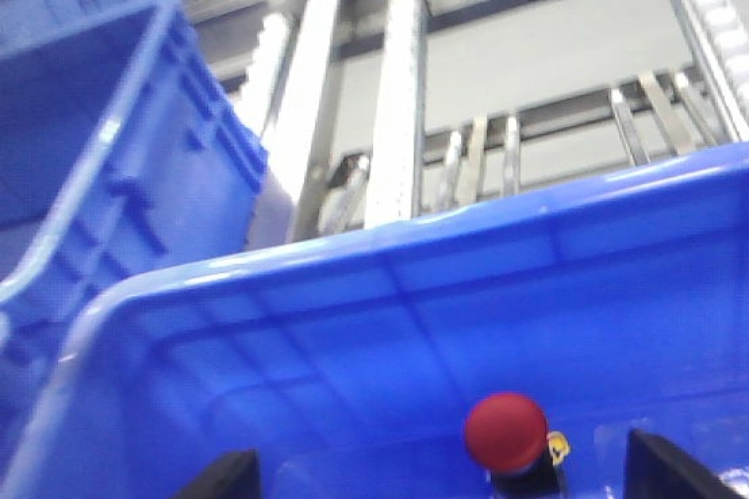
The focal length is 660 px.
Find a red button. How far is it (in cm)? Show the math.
Location: (506, 426)
Endpoints: (478, 461), (536, 403)
Size in pixels = sqrt((536 - 478)^2 + (461 - 403)^2) = 82 px
Physical size ≈ 3.7 cm
Depth = focal length * physical size / size in pixels = 660 * 3.7 / 82 = 29.8 cm
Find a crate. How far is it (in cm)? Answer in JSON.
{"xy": [678, 298], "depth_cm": 29.3}
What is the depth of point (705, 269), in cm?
28.0
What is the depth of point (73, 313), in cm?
36.3
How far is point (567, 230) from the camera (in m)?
0.262
